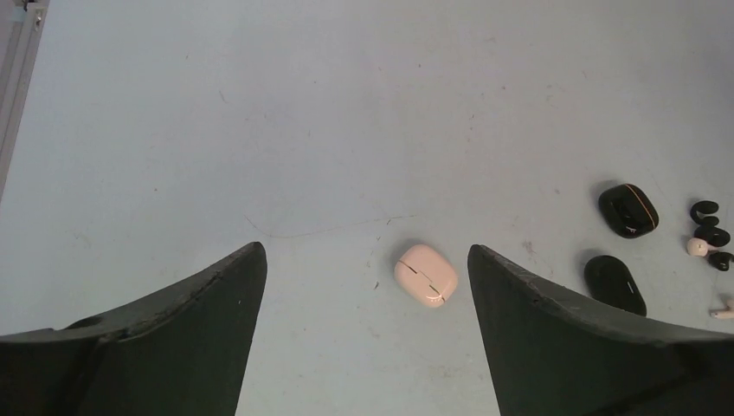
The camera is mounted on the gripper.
The real width of the pale pink case is roughly 5.4 cm.
